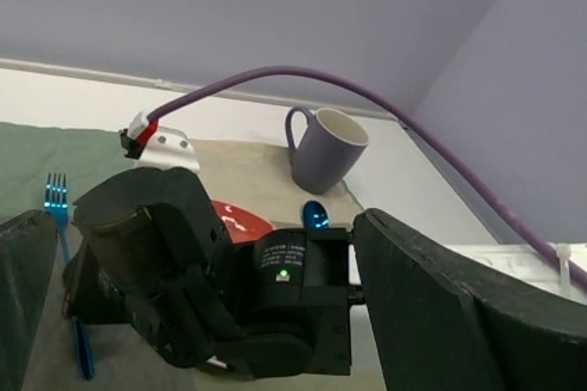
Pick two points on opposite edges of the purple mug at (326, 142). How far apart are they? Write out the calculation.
Actual span ≈ 11.3 cm
Opposite edges: (326, 108), (326, 190)
Span in pixels = 190 - 108 = 82 px
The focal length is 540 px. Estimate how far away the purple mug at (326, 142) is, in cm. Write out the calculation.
Distance from the camera = focal length · actual span / span in pixels = 540 · 11.3 / 82 = 74.4 cm
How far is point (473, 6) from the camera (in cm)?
96.3
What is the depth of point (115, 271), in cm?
30.8
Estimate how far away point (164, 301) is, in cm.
31.2
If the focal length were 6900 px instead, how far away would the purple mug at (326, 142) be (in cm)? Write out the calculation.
Distance from the camera = focal length · actual span / span in pixels = 6900 · 11.3 / 82 = 950.9 cm
